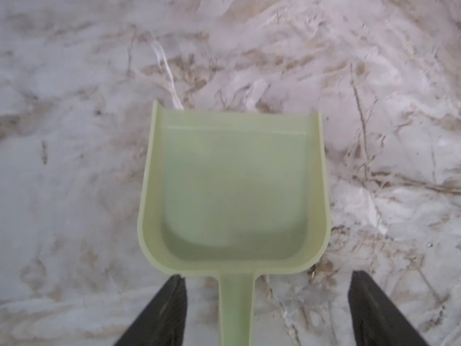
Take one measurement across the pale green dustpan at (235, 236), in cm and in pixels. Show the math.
True size: about 12.1 cm
Endpoints: (137, 229), (327, 244)
Size in pixels = sqrt((327 - 137)^2 + (244 - 229)^2) = 191 px
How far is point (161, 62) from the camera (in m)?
0.232
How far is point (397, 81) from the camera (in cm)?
25.8
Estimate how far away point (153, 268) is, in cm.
17.6
